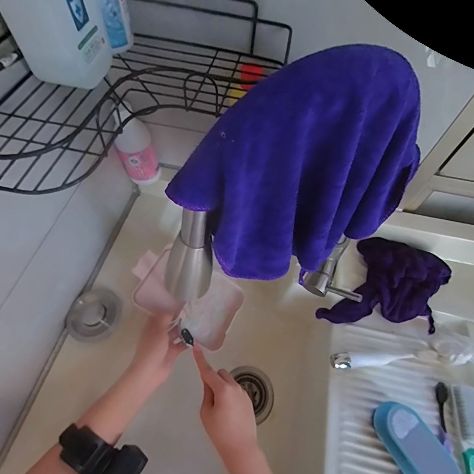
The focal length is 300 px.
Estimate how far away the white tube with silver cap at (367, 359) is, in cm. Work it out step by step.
Edge pixels: (330, 362), (415, 355)
Physical size ≈ 13.9 cm
Size in the image = √((415 − 330)² + (362 − 355)²) = 85 px
Depth = focal length × physical size ÷ size in the image = 300 × 13.9 ÷ 85 = 49.1 cm
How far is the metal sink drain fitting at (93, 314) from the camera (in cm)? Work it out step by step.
Edge pixels: (67, 314), (121, 314)
Physical size ≈ 8.9 cm
Size in the image = 121 − 67 = 54 px
Depth = focal length × physical size ÷ size in the image = 300 × 8.9 ÷ 54 = 49.4 cm
